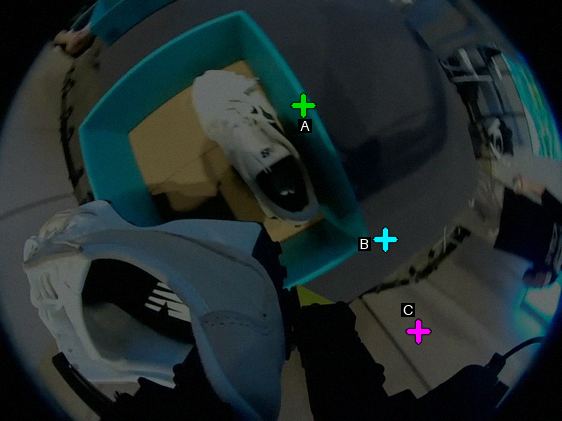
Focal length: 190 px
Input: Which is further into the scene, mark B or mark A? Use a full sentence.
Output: Depth comparison of mark B and mark A: the farther is mark B.
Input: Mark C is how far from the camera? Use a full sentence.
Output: Mark C lies at roughly 29.1 inches from the camera.
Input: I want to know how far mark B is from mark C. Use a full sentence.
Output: The real-world distance between mark B and mark C is approximately 38.9 inches.
